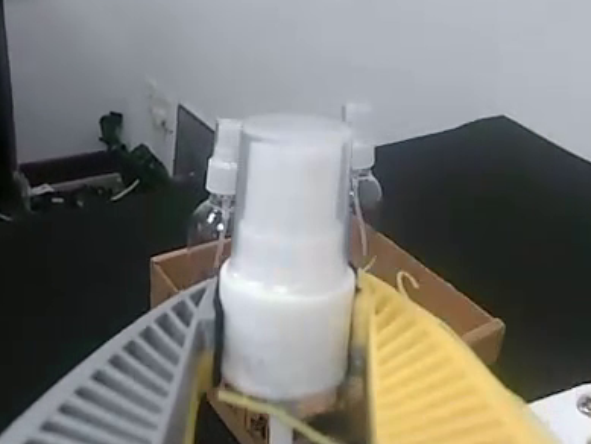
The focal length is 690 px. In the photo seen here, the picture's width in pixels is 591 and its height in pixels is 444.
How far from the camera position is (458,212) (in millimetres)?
645

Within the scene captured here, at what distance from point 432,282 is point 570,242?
0.23 meters

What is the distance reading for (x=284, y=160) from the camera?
4.47 inches

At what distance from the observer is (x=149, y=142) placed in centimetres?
178.3

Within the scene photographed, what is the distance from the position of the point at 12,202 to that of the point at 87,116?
0.30m

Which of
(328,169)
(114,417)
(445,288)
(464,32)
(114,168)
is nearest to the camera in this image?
(114,417)

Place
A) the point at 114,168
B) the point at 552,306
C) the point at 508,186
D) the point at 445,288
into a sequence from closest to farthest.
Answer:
the point at 445,288, the point at 552,306, the point at 508,186, the point at 114,168

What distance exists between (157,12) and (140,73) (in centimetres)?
21.1

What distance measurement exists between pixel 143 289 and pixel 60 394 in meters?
0.41

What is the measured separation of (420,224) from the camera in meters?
0.62

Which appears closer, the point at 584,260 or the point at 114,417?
the point at 114,417

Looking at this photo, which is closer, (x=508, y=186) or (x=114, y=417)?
(x=114, y=417)

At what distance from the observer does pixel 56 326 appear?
0.45 metres

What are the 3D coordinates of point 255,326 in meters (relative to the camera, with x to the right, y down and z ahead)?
(-0.007, 0.018, 0.120)

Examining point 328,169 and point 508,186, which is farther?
point 508,186

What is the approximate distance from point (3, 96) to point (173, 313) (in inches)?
74.14

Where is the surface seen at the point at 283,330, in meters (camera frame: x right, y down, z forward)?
(-0.002, 0.018, 0.119)

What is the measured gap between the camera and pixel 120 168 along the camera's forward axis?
6.339 feet

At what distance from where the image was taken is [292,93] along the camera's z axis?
118.0 centimetres

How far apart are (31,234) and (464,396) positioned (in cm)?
49.1

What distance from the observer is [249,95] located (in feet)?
4.27

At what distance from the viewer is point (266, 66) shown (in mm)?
1230

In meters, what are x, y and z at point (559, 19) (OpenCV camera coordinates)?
(0.286, -0.219, 0.726)
